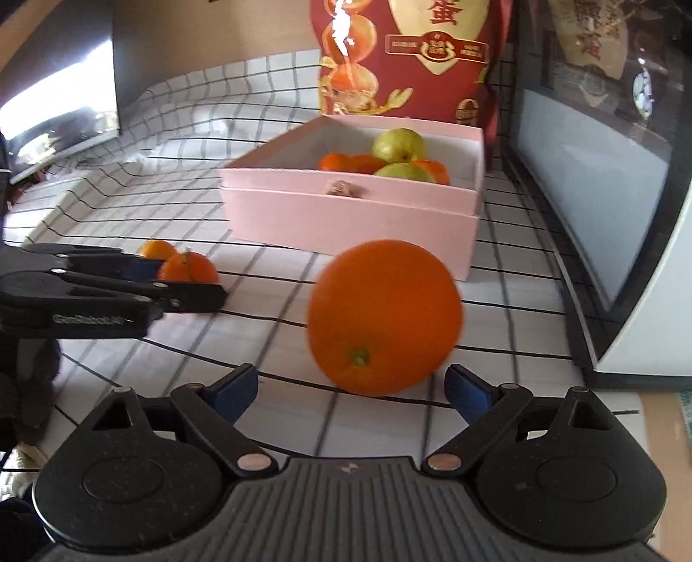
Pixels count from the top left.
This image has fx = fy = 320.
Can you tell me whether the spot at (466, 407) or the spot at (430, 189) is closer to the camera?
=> The spot at (466, 407).
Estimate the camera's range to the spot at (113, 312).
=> 114mm.
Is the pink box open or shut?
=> Open
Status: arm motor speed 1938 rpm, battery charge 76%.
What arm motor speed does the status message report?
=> The reported arm motor speed is 1938 rpm.
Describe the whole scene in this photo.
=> A gripper reaches over a white cloth with a dark grid pattern, with a large orange fruit between its two fingers. Beyond it is a pink box holding green and orange fruit, with a red printed package behind. Another black robotic gripper is at the left near two small orange fruits, and a dark-framed appliance-like object stands at the right.
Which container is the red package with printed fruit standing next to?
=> The red package is standing next to the pink box, just behind it.
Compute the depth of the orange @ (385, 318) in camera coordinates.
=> 95mm.
